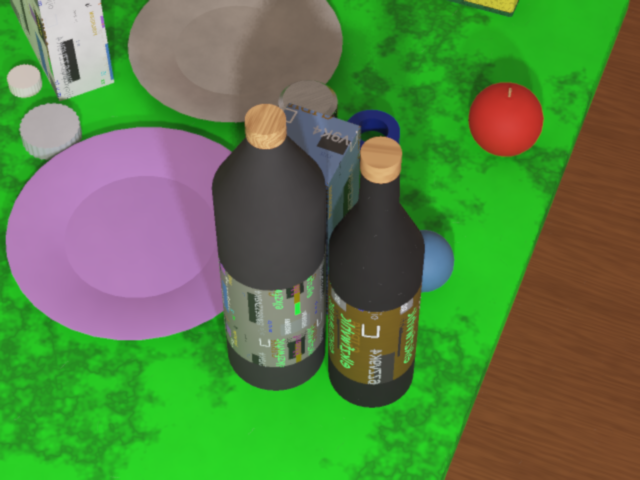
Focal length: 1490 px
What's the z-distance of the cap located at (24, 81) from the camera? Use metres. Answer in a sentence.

The distance between the camera and the cap located at (24, 81) comes out to 1.5 m.

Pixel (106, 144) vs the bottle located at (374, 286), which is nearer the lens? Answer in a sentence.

Comparing how far pixel (106, 144) and the bottle located at (374, 286) are from the camera, the nearer is the bottle located at (374, 286).

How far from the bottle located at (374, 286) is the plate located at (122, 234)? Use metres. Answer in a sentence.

As the crow flies, the plate located at (122, 234) to the bottle located at (374, 286) is 0.3 m.

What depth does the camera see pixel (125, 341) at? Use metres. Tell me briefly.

In camera coordinates, pixel (125, 341) has a depth of 1.3 m.

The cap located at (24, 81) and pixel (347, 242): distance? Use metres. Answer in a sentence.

As the crow flies, the cap located at (24, 81) to pixel (347, 242) is 0.5 m.

